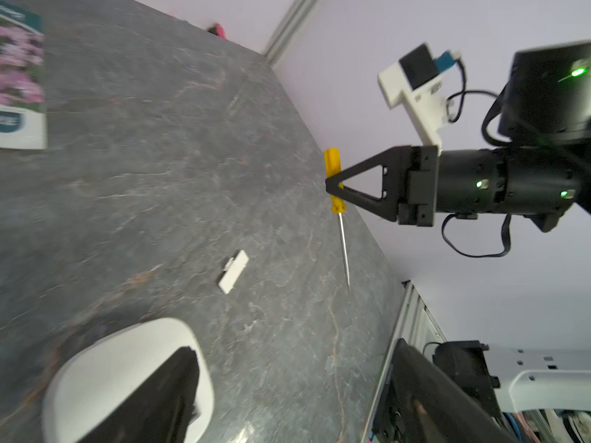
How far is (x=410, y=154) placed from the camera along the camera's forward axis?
20.8cm

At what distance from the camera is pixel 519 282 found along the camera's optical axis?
56.2 centimetres

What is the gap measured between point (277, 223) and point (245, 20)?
0.520 meters

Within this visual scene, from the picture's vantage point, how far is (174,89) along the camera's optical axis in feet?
1.227

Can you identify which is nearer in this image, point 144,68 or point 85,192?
point 85,192

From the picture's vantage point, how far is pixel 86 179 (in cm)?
23.5

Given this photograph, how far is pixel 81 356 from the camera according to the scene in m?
0.153

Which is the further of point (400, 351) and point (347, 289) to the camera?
point (347, 289)

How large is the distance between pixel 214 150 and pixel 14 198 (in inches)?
8.78

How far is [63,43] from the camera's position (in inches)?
11.04

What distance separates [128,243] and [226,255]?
10.5 centimetres

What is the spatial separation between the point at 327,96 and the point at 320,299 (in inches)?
19.16

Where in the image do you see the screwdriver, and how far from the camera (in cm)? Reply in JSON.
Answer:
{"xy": [331, 165], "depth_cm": 24.5}

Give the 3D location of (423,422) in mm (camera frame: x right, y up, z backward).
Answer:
(40, -59, -79)

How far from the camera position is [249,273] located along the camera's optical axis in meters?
0.321

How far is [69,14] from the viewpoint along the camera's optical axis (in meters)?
0.303

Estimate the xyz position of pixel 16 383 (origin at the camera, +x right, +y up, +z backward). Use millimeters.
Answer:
(-177, -96, -156)

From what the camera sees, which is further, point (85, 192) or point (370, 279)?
point (370, 279)
